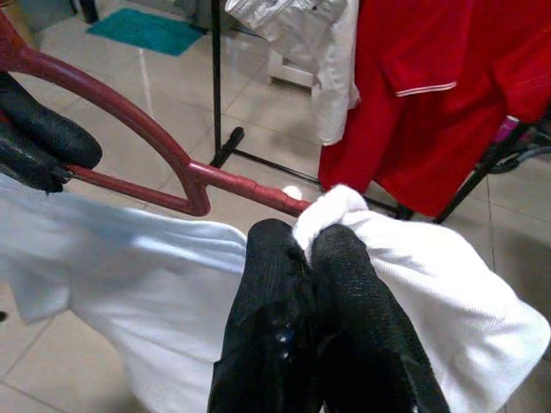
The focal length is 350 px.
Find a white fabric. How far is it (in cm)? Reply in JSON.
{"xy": [483, 337], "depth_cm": 10.0}
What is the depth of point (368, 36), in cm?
69.0
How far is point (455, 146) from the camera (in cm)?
75.1
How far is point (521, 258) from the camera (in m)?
1.047
